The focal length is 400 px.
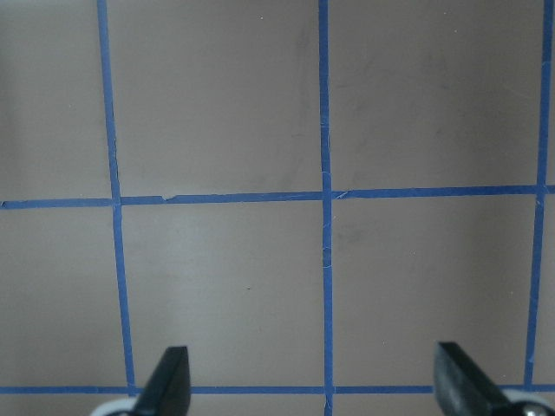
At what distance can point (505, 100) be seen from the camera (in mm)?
435

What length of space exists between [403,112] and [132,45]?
1.015 feet

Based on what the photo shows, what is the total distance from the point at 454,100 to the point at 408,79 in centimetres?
5.5

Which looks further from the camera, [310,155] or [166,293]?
[166,293]

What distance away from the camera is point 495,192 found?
1.473ft

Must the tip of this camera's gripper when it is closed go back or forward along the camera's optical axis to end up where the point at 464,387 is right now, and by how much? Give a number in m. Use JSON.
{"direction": "back", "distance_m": 0.040}

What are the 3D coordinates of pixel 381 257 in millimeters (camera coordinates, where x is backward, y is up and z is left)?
(-465, -57, -118)

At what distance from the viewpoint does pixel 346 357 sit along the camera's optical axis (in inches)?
19.04

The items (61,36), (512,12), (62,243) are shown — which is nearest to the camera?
(512,12)

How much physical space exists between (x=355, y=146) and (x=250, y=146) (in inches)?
4.67

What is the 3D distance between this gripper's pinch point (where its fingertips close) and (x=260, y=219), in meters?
0.31

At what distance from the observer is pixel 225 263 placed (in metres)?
0.48

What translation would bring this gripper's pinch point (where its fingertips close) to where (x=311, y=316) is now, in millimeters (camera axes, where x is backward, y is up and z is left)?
(-319, -72, -27)

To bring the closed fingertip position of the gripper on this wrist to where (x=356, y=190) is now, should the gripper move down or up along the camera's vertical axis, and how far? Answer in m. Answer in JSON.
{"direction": "up", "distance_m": 0.078}

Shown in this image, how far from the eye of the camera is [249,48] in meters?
0.44

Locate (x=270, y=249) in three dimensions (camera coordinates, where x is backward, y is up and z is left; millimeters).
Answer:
(-471, -48, 11)

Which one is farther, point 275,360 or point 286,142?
point 275,360

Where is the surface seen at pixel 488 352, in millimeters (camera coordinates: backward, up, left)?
(-474, -170, -247)

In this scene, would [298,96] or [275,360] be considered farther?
[275,360]

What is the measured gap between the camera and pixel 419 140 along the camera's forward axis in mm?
446

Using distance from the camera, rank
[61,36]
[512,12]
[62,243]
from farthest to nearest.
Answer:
[62,243]
[61,36]
[512,12]

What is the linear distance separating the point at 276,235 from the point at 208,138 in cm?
13.5

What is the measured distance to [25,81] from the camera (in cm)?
45.9

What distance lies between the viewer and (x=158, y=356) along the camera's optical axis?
49.6 cm

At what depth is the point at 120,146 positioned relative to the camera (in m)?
0.46

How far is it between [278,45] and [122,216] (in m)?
0.26

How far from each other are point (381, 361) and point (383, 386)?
0.103 feet
